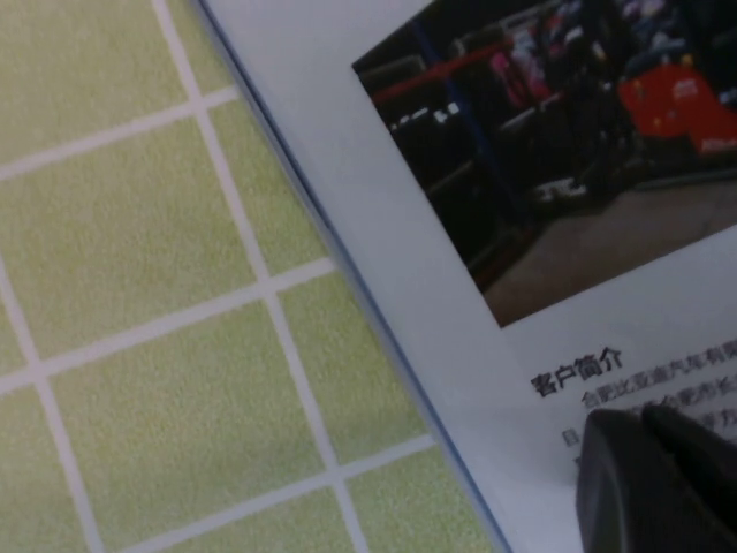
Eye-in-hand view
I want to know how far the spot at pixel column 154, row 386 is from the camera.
roughly 0.161m
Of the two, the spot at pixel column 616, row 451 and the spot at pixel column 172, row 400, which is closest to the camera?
the spot at pixel column 616, row 451
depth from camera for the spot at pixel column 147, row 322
roughly 0.161m
